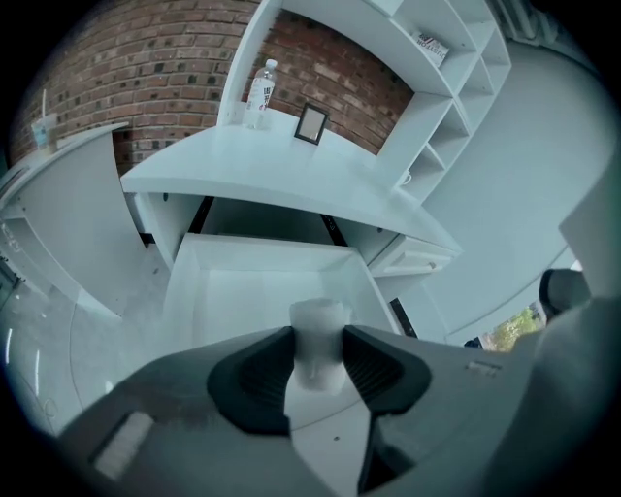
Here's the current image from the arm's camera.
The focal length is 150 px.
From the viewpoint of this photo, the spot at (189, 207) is 21.7 centimetres away.
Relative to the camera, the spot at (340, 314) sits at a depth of 9.4 centimetres.
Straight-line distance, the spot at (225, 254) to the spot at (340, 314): 21.0 centimetres.
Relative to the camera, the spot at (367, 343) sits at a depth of 6.7 centimetres.
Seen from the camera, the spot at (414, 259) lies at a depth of 36.1 centimetres.
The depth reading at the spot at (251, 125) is 34.3 centimetres.
